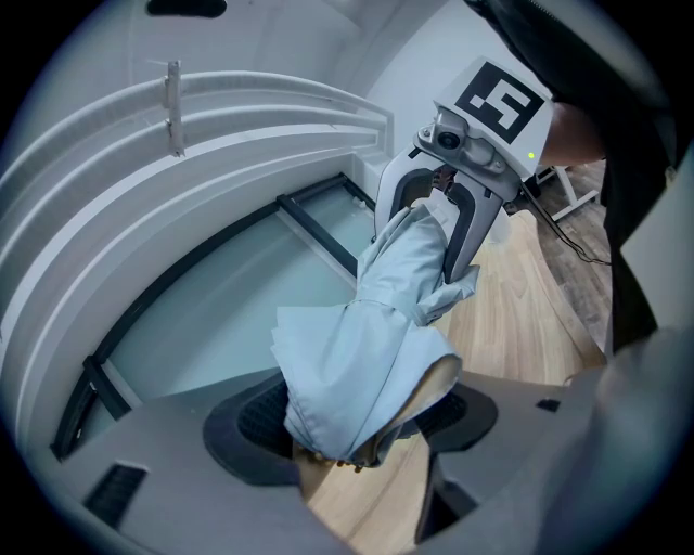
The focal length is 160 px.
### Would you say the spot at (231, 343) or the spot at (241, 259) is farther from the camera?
spot at (241, 259)

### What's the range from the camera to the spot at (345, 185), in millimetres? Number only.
1819

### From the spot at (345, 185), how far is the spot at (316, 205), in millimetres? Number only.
594

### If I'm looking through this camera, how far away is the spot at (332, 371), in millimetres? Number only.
68

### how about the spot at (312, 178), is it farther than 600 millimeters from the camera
Yes

